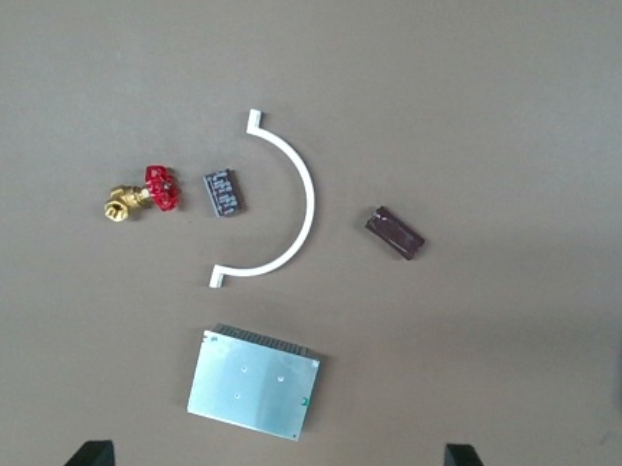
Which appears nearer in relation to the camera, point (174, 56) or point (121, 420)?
point (174, 56)

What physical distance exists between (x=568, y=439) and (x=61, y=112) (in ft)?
2.256

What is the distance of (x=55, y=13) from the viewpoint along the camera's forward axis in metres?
0.617

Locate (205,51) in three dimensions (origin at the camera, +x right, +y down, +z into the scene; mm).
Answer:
(-114, -196, 612)

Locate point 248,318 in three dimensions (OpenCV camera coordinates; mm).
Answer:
(-72, 99, 639)

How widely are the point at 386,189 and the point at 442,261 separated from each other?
102mm

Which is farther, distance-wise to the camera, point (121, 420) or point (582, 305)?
point (121, 420)

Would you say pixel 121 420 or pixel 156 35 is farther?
pixel 121 420

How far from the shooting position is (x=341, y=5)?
600mm

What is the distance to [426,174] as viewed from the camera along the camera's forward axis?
0.612m

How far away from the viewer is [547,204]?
60.8 cm

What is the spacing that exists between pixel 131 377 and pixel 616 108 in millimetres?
620

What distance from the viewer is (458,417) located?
2.088 feet

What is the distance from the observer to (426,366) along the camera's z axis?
633 mm

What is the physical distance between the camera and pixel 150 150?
626 mm

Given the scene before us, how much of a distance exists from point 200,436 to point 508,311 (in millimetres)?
389

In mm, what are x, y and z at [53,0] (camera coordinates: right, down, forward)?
(-278, -251, 616)

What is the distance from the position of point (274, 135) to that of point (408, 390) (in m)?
0.325

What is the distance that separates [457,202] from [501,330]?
154 mm

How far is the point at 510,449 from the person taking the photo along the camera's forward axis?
637mm

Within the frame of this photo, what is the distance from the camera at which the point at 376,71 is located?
60.4cm
